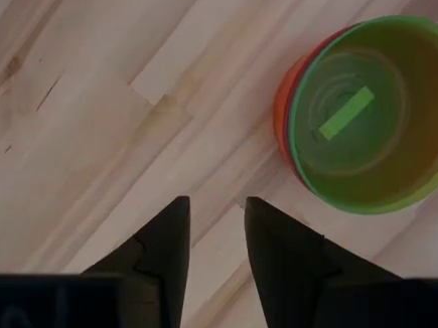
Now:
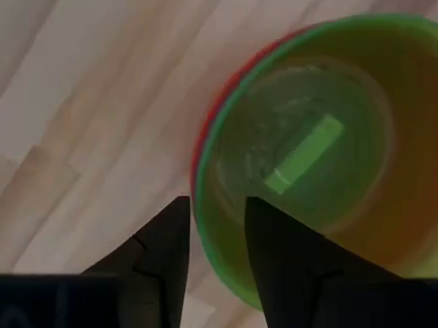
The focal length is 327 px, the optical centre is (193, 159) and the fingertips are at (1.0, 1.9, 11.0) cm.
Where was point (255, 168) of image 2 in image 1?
[314, 121]
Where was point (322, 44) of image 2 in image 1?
[361, 38]
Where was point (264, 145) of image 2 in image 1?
[320, 105]
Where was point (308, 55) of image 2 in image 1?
[352, 45]
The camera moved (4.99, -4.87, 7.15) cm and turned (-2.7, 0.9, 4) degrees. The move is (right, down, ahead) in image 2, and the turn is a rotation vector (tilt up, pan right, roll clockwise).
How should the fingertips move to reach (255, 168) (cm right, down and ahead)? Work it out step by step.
In image 1: (314, 121)
Lens distortion: small
Corrected for the turn = (314, 121) rotated by (2.7, -0.9, -4) degrees = (306, 97)
Parallax in y = 97 - 168 = -71 px
Pixels from centre = 97 - 159 = -62 px
Depth = (focal length * move down - pixels from centre * move ahead) / parallax = (327 * (-4.87) - (-62) * 7.15) / (-71) = (-1592.49 - (-443.3)) / (-71) = -1149.19 / (-71) = 16.2 cm
Right of the camera = (x - centre x) * depth / focal length = (255 - 193) * 16.2 / 327 = 3.1 cm
Down from the camera = (y - centre y) * depth / focal length = (168 - 159) * 16.2 / 327 = 0.4 cm
From the fingertips = (right, down, depth) - fingertips = (3.1, 0.4, 16.2) - (1.0, 1.9, 11.0) = (2.1, -1.5, 5.2) cm
Would closing now pinch that exact spot? no
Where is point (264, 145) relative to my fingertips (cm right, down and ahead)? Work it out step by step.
In image 1: (320, 105)
Lens distortion: small
Corrected for the turn = (320, 105) rotated by (2.7, -0.9, -4) degrees = (311, 81)
Parallax in y = 81 - 145 = -64 px
Pixels from centre = 81 - 159 = -78 px
Depth = (focal length * move down - pixels from centre * move ahead) / parallax = (327 * (-4.87) - (-78) * 7.15) / (-64) = (-1592.49 - (-557.7)) / (-64) = -1034.79 / (-64) = 16.2 cm
Right of the camera = (x - centre x) * depth / focal length = (264 - 193) * 16.2 / 327 = 3.5 cm
Down from the camera = (y - centre y) * depth / focal length = (145 - 159) * 16.2 / 327 = -0.7 cm
From the fingertips = (right, down, depth) - fingertips = (3.5, -0.7, 16.2) - (1.0, 1.9, 11.0) = (2.5, -2.6, 5.2) cm
Would closing now pinch that exact spot? no
